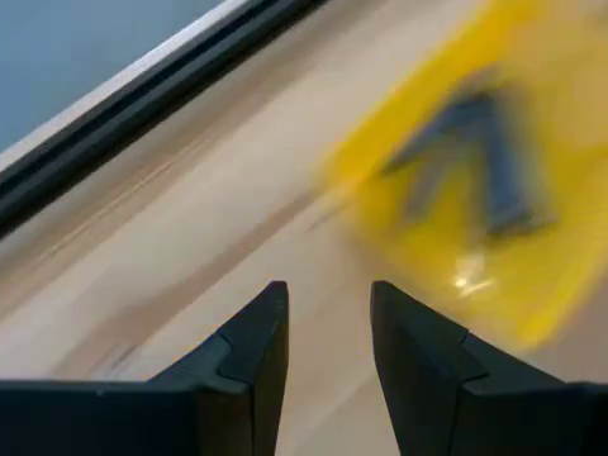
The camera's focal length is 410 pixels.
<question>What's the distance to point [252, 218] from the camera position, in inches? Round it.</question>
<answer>9in</answer>
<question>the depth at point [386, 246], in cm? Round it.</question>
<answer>22cm</answer>
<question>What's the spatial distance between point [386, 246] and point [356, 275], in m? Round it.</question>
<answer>0.02m</answer>
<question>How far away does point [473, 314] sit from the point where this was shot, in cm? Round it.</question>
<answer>22cm</answer>
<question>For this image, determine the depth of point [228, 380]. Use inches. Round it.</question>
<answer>2in</answer>
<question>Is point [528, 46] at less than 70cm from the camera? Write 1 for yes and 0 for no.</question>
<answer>1</answer>
